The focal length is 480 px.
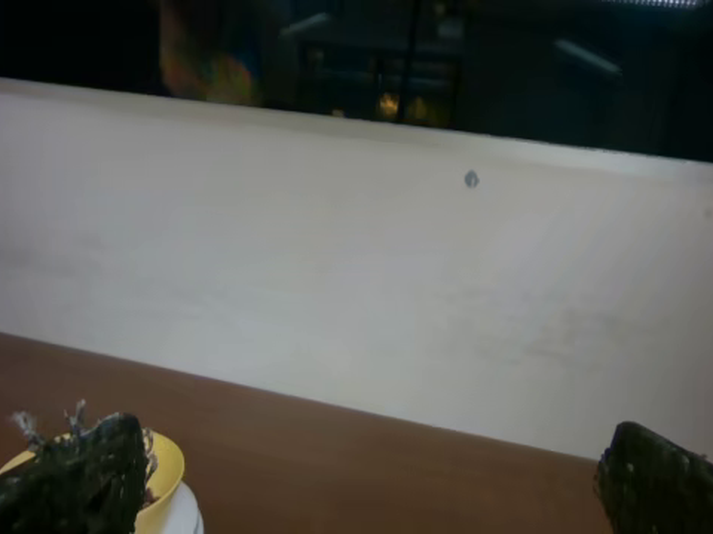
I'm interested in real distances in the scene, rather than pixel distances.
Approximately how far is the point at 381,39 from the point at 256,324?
1.369 ft

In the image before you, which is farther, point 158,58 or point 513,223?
point 158,58

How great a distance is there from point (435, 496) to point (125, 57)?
0.71 metres

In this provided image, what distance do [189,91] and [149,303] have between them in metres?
0.31

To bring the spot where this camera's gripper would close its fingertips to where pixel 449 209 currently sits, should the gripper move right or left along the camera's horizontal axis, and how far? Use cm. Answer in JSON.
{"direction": "right", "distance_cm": 11.3}

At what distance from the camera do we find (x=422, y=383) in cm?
64.9

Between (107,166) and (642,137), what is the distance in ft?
2.33

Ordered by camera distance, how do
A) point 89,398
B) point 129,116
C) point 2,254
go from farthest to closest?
point 2,254
point 129,116
point 89,398

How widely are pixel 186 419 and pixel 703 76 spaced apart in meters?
0.74

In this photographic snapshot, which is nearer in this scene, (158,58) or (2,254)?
(158,58)

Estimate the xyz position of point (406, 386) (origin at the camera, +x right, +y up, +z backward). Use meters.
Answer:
(0.069, -0.163, -0.655)

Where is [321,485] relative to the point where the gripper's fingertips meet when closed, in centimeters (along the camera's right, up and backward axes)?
(-4.0, -19.3, -40.7)

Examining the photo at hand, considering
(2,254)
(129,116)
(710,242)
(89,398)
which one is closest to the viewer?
(710,242)

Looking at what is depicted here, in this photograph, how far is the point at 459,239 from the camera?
608 mm

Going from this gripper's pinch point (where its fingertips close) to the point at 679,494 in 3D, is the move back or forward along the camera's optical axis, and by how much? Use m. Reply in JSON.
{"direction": "back", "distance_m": 0.024}

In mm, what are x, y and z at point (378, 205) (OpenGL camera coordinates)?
(29, 80, -624)

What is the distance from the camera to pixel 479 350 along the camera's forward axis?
24.63 inches

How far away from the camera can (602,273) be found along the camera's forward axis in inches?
22.70

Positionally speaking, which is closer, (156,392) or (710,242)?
(710,242)

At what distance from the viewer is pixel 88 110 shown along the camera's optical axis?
69.2cm

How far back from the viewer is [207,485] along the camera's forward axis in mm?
480

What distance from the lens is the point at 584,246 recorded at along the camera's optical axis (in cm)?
57.6

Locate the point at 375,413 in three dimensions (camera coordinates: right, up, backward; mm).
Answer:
(27, -203, -670)

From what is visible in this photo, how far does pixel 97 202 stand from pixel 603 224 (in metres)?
0.69

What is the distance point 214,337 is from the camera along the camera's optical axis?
70.5 cm

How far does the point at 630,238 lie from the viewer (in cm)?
56.3

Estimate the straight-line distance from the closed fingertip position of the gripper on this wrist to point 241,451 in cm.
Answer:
49.8
